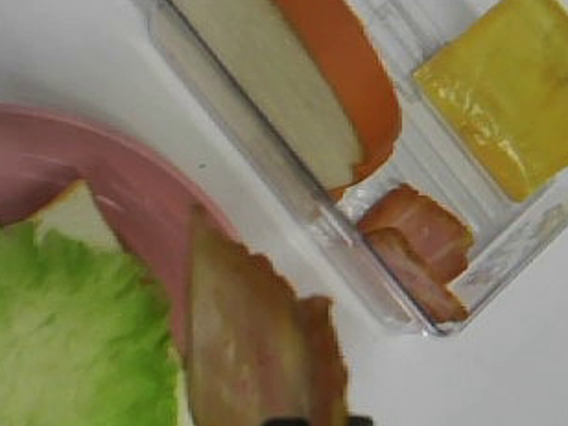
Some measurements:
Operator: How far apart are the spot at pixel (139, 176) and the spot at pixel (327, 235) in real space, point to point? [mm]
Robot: roughly 81 mm
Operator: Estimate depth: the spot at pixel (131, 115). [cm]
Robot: roughly 38.9 cm
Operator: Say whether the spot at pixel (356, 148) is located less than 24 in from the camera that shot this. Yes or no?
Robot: yes
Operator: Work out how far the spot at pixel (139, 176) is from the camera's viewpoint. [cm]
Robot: roughly 36.2 cm
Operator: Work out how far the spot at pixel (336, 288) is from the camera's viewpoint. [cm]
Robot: roughly 39.8 cm
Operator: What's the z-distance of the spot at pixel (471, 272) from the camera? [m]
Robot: roughly 0.403 m
